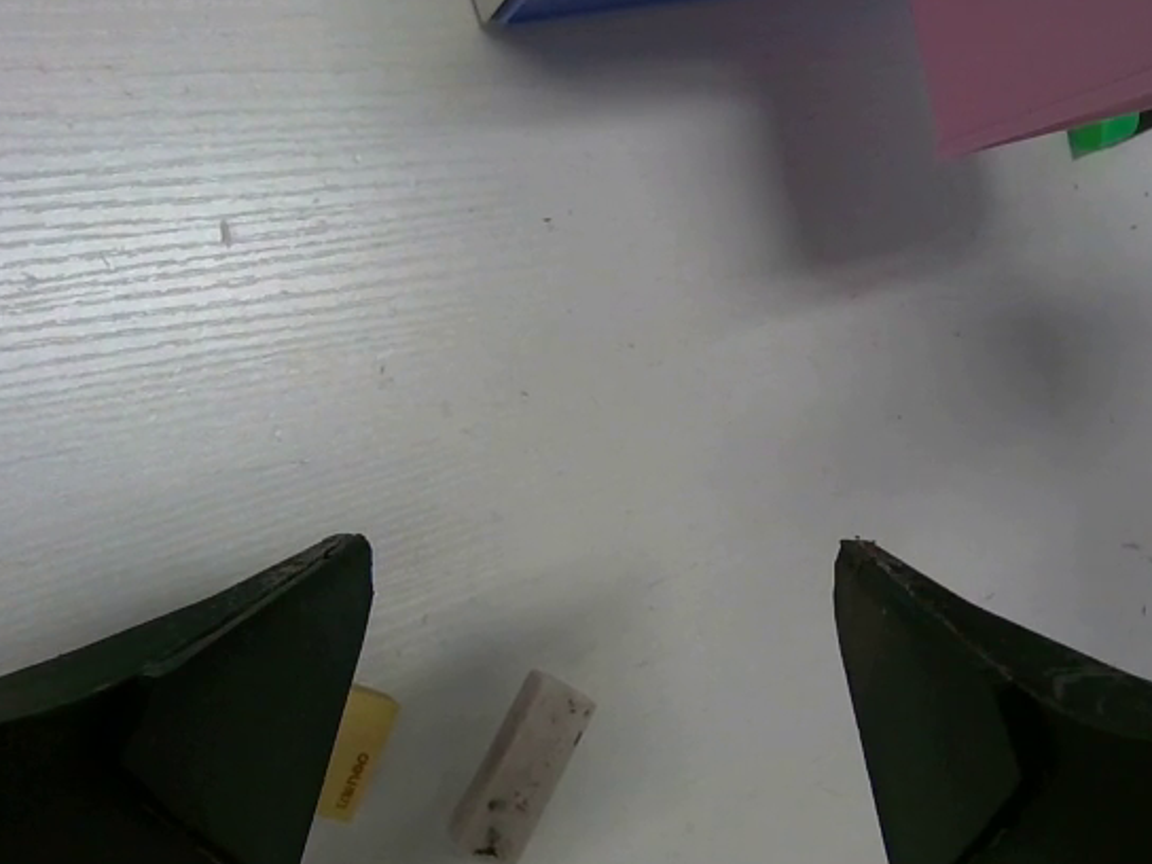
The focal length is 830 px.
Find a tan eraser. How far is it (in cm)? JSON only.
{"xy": [354, 752], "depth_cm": 21.7}
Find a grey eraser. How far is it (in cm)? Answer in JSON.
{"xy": [522, 765], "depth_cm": 24.2}
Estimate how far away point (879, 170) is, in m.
0.326
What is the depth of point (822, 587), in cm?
31.5
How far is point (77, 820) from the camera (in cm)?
7.2
